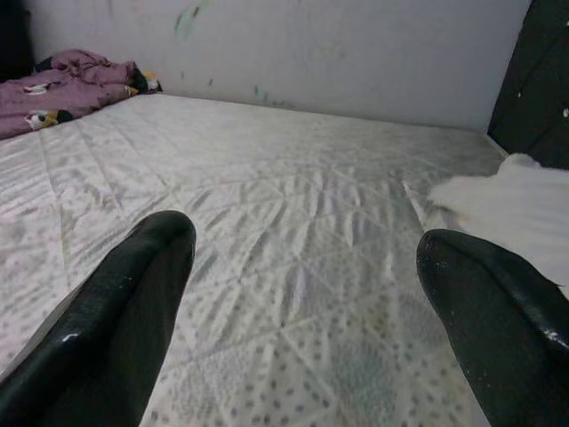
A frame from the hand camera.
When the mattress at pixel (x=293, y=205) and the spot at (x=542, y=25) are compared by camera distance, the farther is the spot at (x=542, y=25).
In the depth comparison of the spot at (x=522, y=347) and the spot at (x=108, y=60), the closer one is the spot at (x=522, y=347).
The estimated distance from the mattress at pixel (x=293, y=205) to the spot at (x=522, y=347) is 639 millimeters.
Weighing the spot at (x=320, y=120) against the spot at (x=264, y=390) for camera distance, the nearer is the spot at (x=264, y=390).
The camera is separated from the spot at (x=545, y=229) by 369 millimeters.
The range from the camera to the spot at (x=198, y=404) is 332 millimeters.
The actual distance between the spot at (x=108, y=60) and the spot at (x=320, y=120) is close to 922 millimeters.
